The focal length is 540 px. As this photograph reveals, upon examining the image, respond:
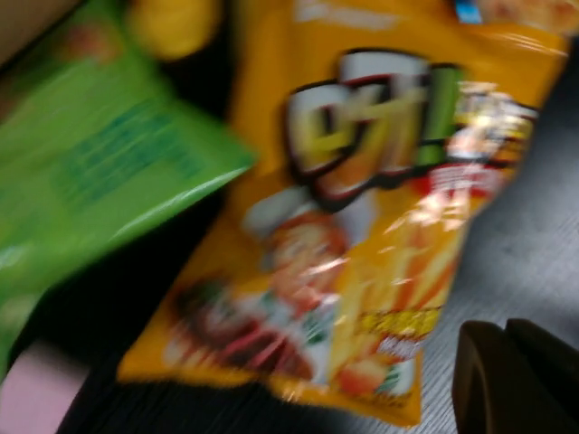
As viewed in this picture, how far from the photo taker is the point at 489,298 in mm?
334

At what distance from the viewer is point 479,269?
0.33 metres

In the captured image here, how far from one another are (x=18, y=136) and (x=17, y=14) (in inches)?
2.34

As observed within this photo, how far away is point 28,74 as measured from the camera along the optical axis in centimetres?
28.5

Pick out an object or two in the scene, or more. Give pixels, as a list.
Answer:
- orange chip bag [362,235]

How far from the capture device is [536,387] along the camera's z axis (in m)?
0.09

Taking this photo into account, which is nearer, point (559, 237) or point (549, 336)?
point (549, 336)

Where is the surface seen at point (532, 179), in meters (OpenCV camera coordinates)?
(0.153, -0.028, 0.342)

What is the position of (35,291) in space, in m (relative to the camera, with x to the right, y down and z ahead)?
(-0.121, 0.033, 0.266)

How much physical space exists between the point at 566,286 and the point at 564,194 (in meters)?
0.06

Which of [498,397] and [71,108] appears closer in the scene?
[498,397]

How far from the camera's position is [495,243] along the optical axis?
336 millimetres

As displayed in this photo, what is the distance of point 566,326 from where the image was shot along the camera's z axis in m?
0.34

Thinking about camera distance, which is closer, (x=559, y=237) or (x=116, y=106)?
(x=116, y=106)

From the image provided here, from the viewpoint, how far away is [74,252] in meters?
0.26

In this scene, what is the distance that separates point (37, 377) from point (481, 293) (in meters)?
0.26

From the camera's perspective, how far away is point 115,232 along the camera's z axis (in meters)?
0.27

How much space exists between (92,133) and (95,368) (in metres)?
0.13
